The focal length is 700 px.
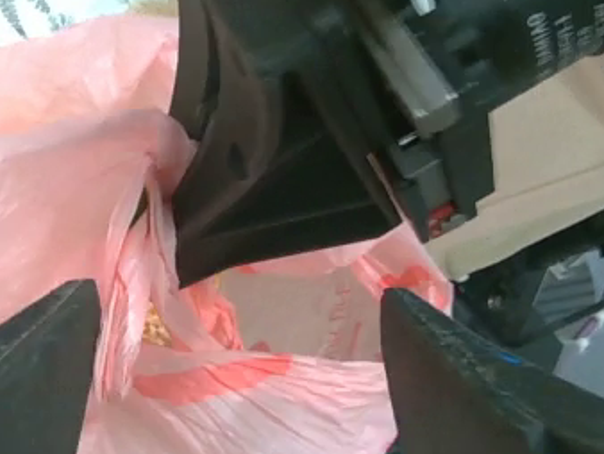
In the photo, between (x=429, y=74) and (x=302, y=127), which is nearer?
(x=429, y=74)

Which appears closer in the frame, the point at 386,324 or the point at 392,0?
the point at 392,0

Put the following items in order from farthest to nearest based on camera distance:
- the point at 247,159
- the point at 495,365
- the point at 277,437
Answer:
1. the point at 277,437
2. the point at 247,159
3. the point at 495,365

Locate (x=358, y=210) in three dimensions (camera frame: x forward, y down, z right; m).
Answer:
(0.185, -0.004, 0.014)

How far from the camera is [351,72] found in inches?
4.65

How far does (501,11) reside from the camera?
5.01 inches

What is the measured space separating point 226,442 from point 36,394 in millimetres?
99

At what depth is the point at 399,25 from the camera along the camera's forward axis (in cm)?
11.1

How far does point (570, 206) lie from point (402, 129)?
21.1 centimetres

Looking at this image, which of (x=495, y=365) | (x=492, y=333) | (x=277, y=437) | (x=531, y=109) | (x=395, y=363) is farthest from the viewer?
(x=492, y=333)

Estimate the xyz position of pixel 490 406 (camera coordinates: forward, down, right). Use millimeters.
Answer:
(86, 21, 22)

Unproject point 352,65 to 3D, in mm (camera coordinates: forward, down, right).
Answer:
(117, -27, 8)

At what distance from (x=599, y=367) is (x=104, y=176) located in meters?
0.53

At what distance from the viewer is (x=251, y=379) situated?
0.619ft

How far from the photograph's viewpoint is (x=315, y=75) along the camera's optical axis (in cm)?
11.5

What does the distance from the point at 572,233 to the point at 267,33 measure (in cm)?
43.7

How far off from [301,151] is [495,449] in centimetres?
8.4

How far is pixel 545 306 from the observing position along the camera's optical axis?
0.56m

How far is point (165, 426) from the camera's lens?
182 millimetres

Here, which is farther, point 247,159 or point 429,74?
point 247,159

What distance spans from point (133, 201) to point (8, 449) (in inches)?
3.45

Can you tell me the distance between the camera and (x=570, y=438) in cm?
7.1

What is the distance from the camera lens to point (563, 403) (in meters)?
0.09
